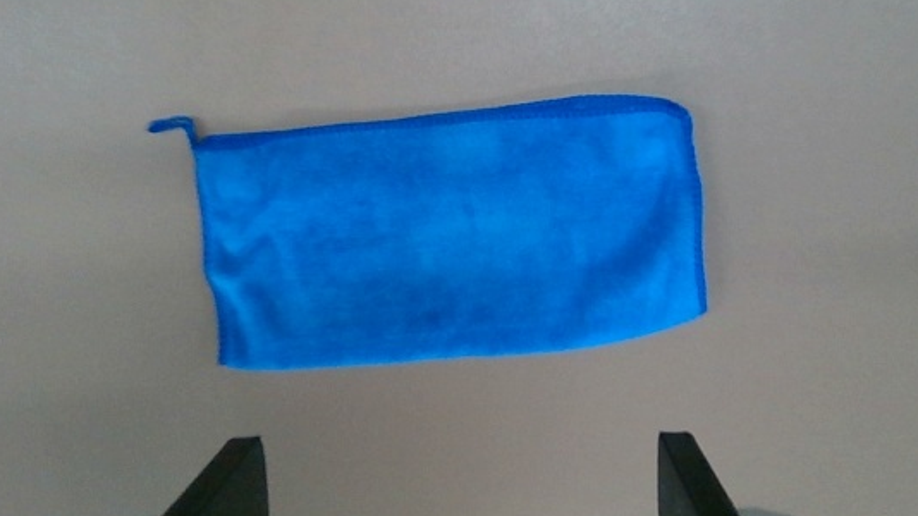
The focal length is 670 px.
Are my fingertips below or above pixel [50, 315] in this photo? below
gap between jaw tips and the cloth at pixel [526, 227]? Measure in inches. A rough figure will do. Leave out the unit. 9
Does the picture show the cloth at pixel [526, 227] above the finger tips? yes
